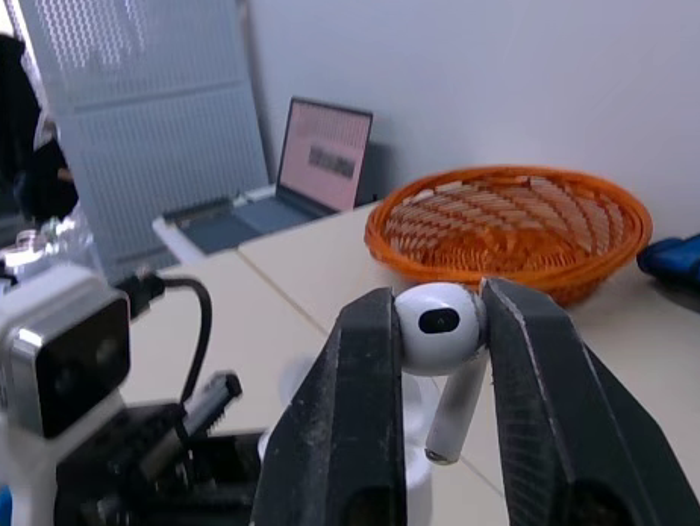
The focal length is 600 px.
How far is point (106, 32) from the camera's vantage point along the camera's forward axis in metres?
1.410

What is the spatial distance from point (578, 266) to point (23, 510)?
44.2 cm

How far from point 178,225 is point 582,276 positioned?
0.969m

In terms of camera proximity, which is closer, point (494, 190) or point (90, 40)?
point (494, 190)

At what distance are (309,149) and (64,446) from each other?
1.043 m

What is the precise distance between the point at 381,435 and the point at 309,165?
1.160 meters

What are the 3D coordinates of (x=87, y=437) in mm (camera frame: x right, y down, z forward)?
(-94, 63, 219)

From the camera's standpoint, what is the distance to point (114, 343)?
22.2cm

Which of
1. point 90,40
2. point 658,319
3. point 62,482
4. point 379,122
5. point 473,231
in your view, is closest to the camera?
point 62,482

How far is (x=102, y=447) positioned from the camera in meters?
0.215

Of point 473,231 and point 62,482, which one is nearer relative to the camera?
point 62,482

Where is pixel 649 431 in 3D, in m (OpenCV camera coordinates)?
(0.034, 0.019, 0.063)

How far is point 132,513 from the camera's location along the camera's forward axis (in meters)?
0.209

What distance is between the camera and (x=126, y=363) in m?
0.231

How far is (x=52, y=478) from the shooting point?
0.209m

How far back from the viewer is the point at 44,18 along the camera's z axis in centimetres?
135.7

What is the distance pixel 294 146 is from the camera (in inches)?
50.27

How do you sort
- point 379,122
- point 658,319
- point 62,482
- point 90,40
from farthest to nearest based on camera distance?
point 90,40
point 379,122
point 658,319
point 62,482

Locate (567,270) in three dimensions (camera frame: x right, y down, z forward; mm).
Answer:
(193, 7, 508)

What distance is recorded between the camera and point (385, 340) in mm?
78

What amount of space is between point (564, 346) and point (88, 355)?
0.601 feet

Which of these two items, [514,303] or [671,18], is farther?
[671,18]
